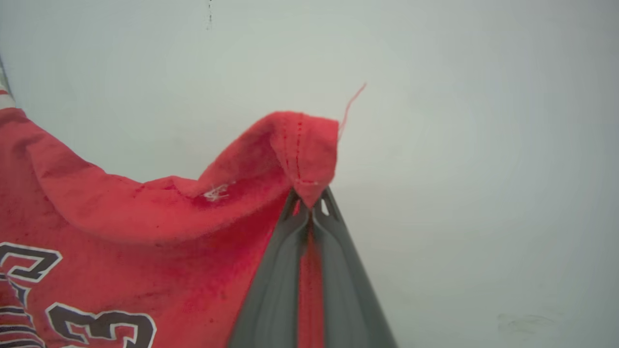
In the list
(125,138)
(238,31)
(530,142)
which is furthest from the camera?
(125,138)

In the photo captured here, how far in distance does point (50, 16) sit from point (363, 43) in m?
0.74

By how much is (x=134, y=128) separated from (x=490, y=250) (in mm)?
743

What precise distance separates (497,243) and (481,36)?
29.6cm

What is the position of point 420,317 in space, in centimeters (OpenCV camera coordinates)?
(21.6, 27.8, 43.9)

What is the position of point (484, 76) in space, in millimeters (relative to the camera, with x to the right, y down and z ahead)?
(228, -122, 296)

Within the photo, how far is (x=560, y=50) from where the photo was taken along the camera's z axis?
0.908ft

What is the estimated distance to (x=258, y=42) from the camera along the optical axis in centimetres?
37.7

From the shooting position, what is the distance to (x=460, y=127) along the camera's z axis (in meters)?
0.32

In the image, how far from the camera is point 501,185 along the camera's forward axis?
12.82 inches

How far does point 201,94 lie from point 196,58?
2.49 inches

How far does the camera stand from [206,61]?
0.42 metres

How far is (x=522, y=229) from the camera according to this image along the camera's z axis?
33.3 centimetres

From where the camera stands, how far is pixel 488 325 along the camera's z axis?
0.40 metres

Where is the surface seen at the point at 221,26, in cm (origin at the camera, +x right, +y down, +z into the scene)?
(-14.4, -24.2, 38.9)

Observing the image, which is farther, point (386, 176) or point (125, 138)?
point (125, 138)

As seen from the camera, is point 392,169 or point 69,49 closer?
point 392,169

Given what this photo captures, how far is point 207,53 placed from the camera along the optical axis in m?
0.41

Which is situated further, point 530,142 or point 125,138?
point 125,138

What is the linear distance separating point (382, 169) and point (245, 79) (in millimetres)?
275

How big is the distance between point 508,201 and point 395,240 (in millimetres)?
174

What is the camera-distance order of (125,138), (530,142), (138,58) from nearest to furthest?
1. (530,142)
2. (138,58)
3. (125,138)

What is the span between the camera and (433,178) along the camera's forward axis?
1.158 feet
